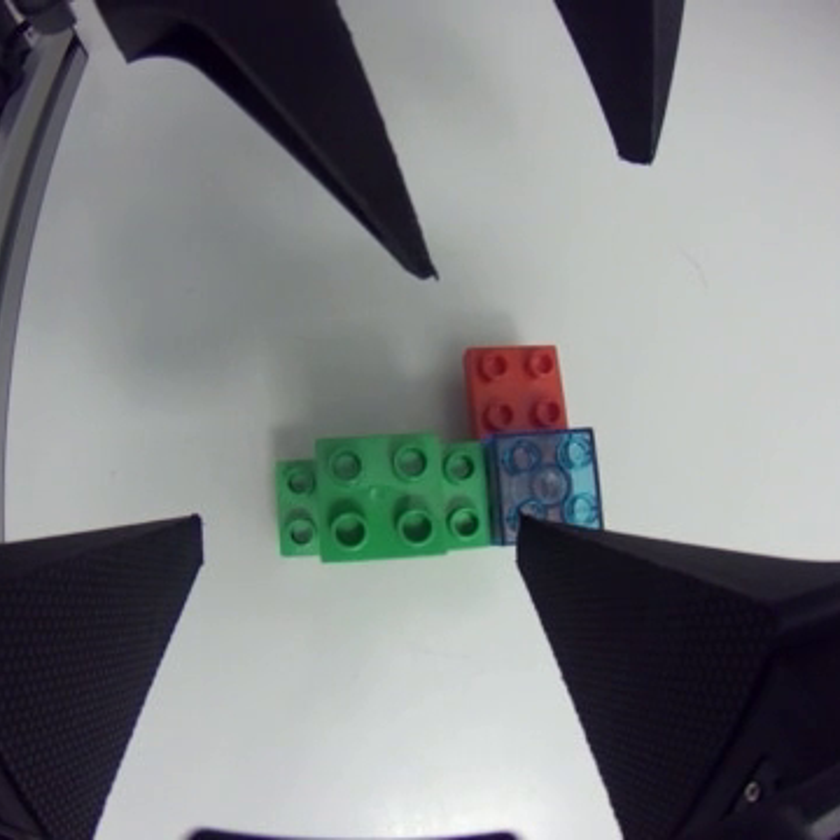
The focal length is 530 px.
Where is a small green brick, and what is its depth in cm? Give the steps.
Position in the image: (297, 486)
Edge pixels: (294, 460), (300, 553)
Span in pixels = √((300 − 294)² + (553 − 460)²) = 93 px
Physical span ≈ 3.0 cm
Distance = focal length × physical span ÷ span in pixels = 530 × 3.0 ÷ 93 = 17.1 cm
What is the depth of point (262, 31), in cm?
6.3
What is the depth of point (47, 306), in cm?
20.5
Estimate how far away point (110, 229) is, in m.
0.21
